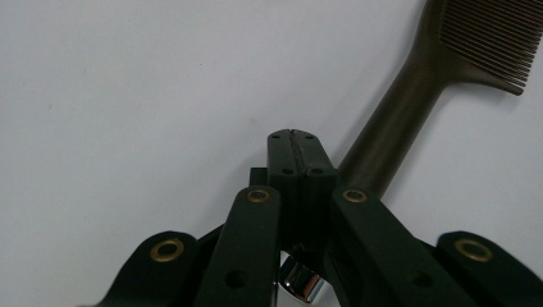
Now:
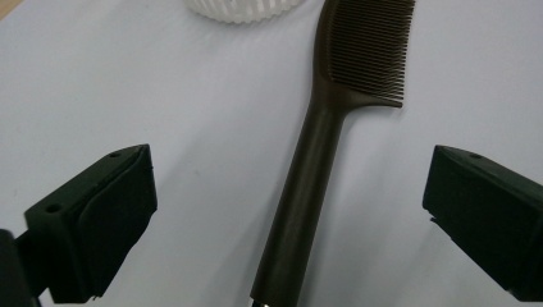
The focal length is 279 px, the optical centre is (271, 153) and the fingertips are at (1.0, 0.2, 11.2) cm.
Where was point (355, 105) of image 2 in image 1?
[461, 78]
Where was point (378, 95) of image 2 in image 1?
[495, 74]
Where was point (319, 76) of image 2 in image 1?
[425, 34]
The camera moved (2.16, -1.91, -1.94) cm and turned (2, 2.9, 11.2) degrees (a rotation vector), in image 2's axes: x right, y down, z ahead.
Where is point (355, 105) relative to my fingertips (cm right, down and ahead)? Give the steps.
Match in image 1: (461, 78)
Lens distortion: small
Corrected for the turn = (461, 78) rotated by (-2, -2.9, -11.2) degrees = (423, 58)
Parallax in x = 423 - 355 = 68 px
Pixels from centre = 423 - 271 = 152 px
Depth = (focal length * move right - pixels from centre * move ahead) / parallax = (279 * 2.16 - 152 * (-1.94)) / 68 = (602.64 - (-294.88)) / 68 = 897.52 / 68 = 13.2 cm
Right of the camera = (x - centre x) * depth / focal length = (355 - 271) * 13.2 / 279 = 4.0 cm
Down from the camera = (y - centre y) * depth / focal length = (105 - 153) * 13.2 / 279 = -2.3 cm
From the fingertips = (right, down, depth) - fingertips = (4.0, -2.3, 13.2) - (1.0, 0.2, 11.2) = (3.0, -2.5, 2.0) cm
Between the fingers? no
